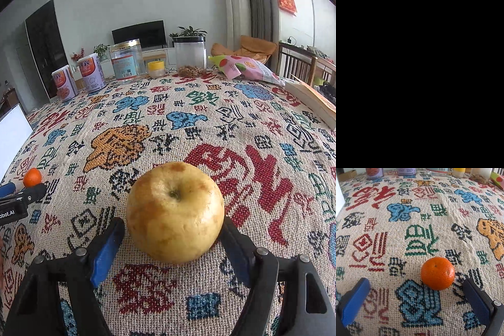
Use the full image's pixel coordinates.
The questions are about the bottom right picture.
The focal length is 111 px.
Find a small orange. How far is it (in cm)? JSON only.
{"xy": [437, 273], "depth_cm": 9.4}
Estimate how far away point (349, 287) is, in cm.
10.5
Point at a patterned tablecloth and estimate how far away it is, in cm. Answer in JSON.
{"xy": [417, 215], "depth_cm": 17.8}
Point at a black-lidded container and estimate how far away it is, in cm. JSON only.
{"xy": [481, 171], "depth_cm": 28.8}
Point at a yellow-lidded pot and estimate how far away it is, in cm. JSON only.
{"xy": [459, 171], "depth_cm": 30.4}
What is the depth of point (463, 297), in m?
0.100
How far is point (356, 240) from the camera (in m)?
0.146
